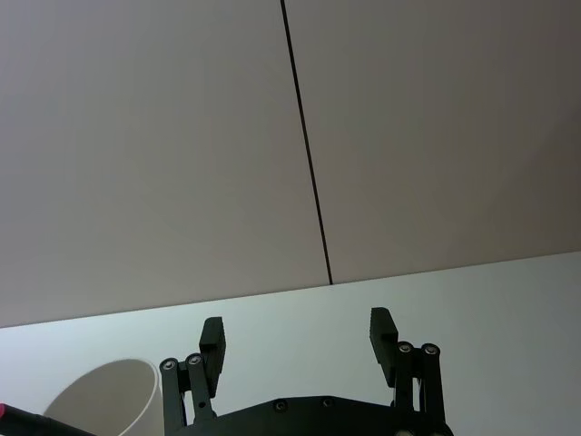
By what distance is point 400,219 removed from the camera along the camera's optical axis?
491 millimetres

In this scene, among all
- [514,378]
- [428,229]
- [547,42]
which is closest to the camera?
[514,378]

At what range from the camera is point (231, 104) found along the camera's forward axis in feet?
1.43

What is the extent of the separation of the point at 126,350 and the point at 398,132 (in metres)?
0.47

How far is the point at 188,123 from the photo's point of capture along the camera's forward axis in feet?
1.47

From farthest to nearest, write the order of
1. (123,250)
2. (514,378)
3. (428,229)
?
(123,250) → (428,229) → (514,378)

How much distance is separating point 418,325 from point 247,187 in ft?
0.92

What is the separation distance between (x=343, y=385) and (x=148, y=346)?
0.907ft

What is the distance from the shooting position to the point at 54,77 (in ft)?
1.41

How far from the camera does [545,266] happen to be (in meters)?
0.48

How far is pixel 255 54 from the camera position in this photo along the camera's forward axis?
0.41 m

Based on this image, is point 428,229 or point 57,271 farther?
point 57,271

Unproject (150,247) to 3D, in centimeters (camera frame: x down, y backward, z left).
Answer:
(4.3, -52.9, 20.5)

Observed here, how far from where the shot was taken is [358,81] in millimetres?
417

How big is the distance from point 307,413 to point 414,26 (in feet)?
1.35

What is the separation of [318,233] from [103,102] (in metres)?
0.33

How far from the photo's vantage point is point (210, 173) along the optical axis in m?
0.47

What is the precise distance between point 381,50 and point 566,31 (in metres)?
0.20

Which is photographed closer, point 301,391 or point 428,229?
point 301,391

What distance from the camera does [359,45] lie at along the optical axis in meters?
0.40

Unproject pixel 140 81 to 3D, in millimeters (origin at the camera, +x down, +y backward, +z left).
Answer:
(-165, -428, 178)

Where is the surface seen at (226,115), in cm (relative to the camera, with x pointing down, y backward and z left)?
(-12.7, -44.2, 7.6)

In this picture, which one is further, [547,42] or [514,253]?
[514,253]
